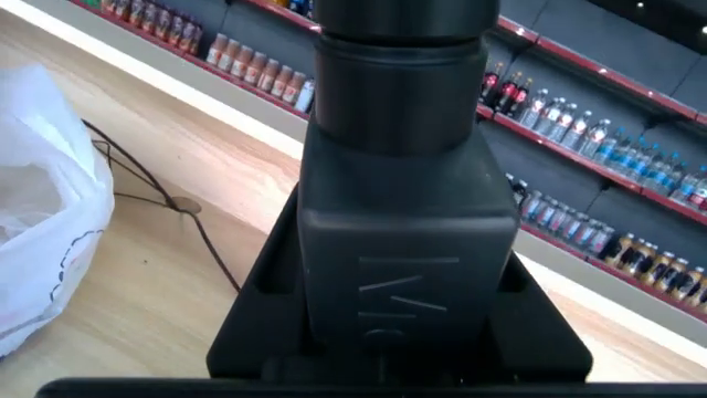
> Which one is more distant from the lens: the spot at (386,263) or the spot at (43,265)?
The spot at (43,265)
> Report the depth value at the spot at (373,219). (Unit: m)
0.060 metres
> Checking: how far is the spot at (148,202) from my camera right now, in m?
0.437 metres
